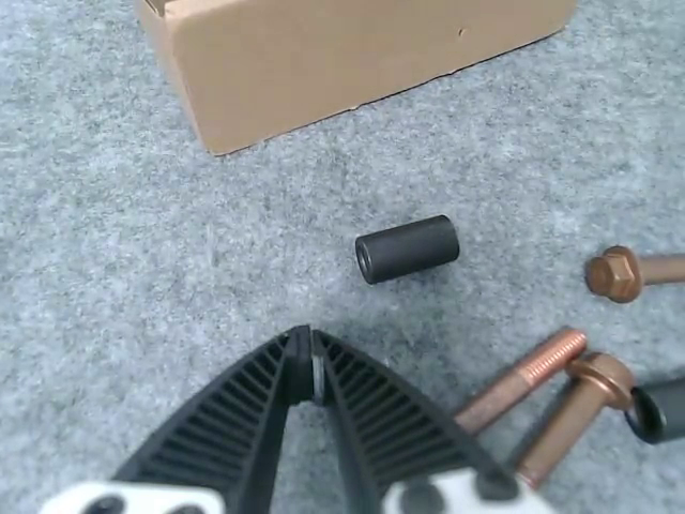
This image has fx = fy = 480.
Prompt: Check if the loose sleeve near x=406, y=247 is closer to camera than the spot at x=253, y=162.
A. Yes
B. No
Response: A

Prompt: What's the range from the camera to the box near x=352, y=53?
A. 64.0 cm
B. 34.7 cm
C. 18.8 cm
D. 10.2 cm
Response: C

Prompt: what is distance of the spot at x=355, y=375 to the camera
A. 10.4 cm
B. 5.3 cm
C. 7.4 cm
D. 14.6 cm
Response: A

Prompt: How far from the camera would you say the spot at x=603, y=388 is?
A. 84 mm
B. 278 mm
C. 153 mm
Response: C

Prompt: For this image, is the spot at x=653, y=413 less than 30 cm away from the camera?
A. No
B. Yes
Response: B

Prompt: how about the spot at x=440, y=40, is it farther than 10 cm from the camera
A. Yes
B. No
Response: A

